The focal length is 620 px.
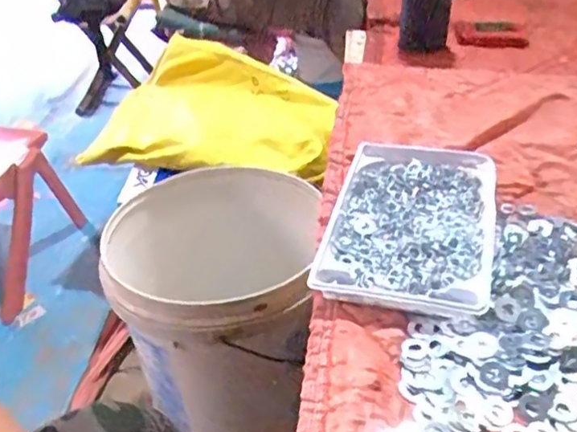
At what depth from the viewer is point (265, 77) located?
3.457 feet

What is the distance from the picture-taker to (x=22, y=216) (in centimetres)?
114.4

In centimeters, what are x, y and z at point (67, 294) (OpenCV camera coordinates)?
(-44.9, 15.9, 125.5)

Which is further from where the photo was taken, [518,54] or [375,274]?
[518,54]

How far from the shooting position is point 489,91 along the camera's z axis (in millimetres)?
767

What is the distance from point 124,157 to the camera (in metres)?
1.038

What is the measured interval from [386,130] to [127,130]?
1.781 feet

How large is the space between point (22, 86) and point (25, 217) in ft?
3.990

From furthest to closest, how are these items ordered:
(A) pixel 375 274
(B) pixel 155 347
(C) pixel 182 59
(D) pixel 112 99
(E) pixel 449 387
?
(D) pixel 112 99
(C) pixel 182 59
(B) pixel 155 347
(A) pixel 375 274
(E) pixel 449 387

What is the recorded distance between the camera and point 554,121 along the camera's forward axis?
2.334 ft

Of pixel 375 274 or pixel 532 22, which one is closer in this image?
pixel 375 274

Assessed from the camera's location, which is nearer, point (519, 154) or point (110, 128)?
point (519, 154)

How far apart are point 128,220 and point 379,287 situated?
0.526 meters

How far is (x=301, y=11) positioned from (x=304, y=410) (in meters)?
1.017

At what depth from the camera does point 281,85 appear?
1047 mm

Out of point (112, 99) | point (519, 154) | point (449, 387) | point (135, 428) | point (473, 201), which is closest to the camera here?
point (135, 428)

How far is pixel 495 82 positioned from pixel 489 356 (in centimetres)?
41.1

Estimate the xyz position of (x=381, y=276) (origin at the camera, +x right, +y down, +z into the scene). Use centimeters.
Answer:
(8.1, 5.3, 53.8)

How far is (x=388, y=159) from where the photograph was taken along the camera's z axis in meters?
0.660

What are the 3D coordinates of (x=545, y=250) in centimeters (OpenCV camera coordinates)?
(22.9, 3.1, 55.0)

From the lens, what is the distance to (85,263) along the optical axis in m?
1.275

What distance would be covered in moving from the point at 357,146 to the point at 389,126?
57mm

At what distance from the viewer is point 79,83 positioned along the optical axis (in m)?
1.652
